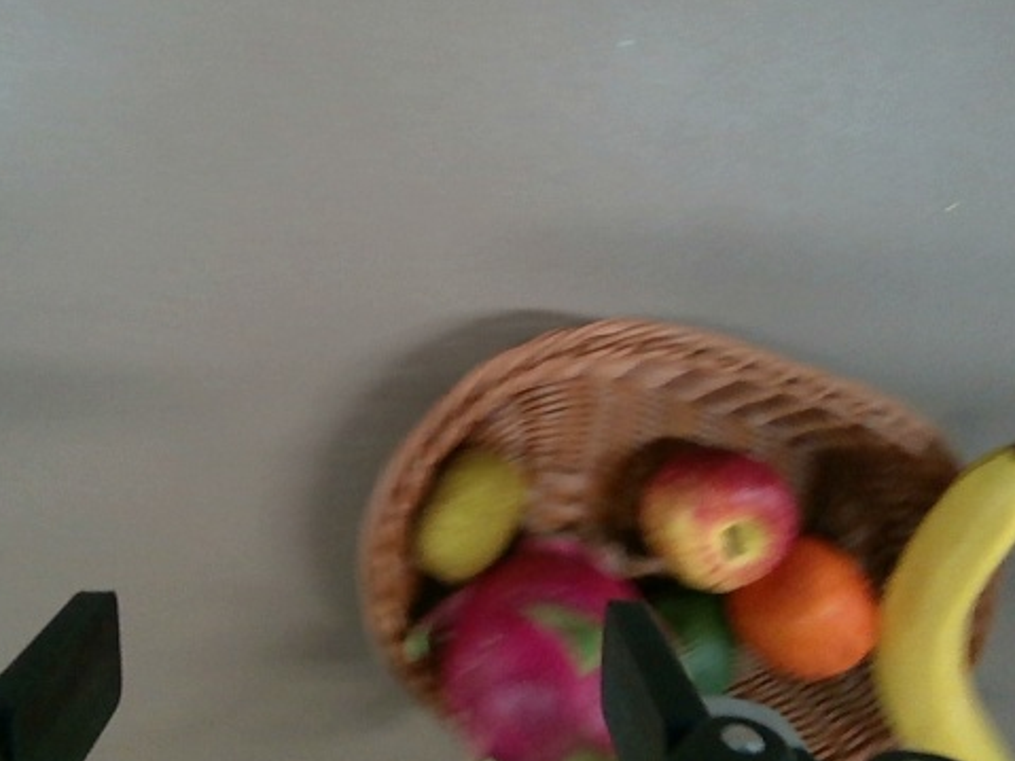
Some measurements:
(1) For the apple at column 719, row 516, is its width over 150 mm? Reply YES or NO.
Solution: NO.
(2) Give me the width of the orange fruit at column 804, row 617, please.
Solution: ~68 mm.
